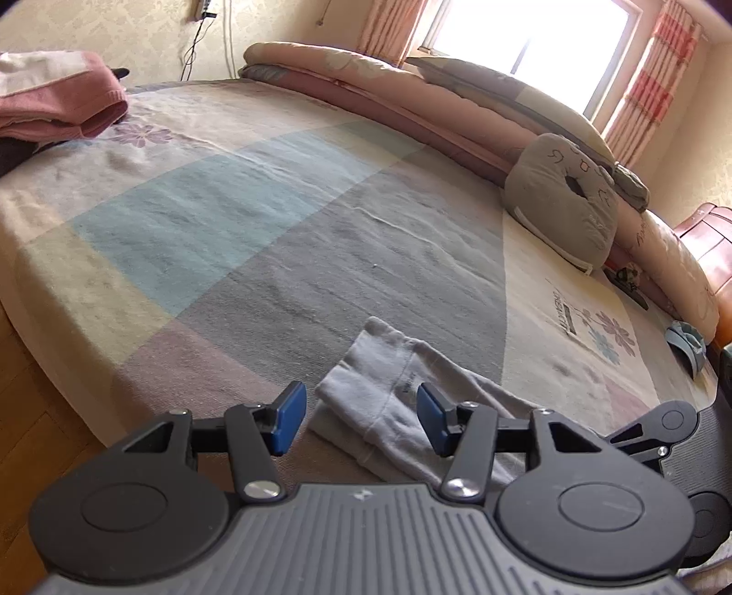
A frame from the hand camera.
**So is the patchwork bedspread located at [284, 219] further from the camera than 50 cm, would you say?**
No

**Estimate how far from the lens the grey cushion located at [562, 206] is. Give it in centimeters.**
62.5 cm

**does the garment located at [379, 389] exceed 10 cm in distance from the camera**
Yes

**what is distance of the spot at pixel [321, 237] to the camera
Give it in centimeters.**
33.3 cm

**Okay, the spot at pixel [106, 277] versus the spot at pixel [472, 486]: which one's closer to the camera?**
The spot at pixel [472, 486]

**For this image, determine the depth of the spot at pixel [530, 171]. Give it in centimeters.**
64.7 cm

